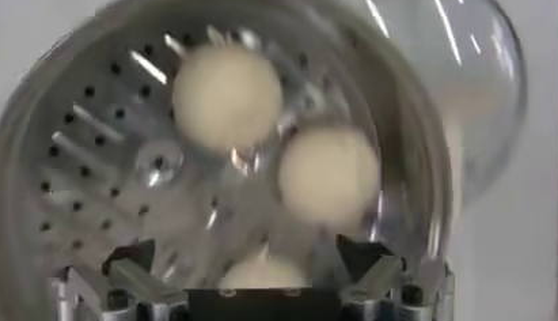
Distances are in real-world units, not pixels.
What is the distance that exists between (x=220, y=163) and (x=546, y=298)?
2.008 ft

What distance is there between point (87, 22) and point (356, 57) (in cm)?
18.5

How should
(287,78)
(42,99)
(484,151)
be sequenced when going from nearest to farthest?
(42,99)
(287,78)
(484,151)

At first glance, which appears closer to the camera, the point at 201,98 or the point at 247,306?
the point at 247,306

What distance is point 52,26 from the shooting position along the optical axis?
0.390 meters

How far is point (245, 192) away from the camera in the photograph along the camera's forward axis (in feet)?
1.105

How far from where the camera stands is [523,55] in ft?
1.992

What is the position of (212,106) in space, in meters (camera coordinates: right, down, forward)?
(-0.042, -0.033, 0.274)

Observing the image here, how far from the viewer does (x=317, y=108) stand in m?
0.349

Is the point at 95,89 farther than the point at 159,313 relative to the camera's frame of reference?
Yes

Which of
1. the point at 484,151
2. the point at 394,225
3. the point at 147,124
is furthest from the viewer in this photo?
the point at 484,151

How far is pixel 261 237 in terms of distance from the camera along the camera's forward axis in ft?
1.134

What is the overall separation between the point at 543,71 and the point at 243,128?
1.679 feet

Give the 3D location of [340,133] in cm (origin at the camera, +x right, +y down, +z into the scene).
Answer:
(4.3, -1.9, 33.0)

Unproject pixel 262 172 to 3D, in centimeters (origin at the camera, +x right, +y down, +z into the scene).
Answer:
(-1.3, 0.8, 33.9)

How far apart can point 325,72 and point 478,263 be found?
1.426ft

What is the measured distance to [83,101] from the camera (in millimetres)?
282

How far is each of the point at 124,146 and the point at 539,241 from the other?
621mm

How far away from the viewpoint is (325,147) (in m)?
0.322

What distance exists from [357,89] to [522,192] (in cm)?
41.3

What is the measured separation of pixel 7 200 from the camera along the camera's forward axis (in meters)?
0.270

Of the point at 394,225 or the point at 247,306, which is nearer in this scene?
the point at 247,306

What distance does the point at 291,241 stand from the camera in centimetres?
35.4
